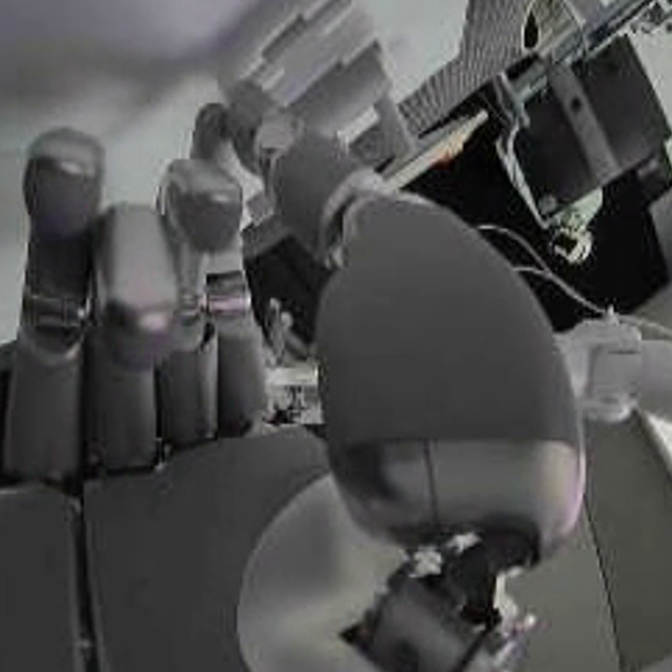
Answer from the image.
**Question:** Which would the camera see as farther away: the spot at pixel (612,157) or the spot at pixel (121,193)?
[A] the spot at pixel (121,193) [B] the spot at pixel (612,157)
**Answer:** [B]

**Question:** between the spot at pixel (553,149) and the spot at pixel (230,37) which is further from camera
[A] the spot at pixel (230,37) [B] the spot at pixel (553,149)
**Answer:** [B]

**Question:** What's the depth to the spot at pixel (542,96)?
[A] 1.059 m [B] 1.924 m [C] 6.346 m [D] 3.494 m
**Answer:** [A]

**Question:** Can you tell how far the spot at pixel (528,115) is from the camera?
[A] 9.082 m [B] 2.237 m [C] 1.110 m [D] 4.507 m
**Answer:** [C]

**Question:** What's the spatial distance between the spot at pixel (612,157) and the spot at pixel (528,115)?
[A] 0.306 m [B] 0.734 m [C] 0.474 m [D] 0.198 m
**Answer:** [A]

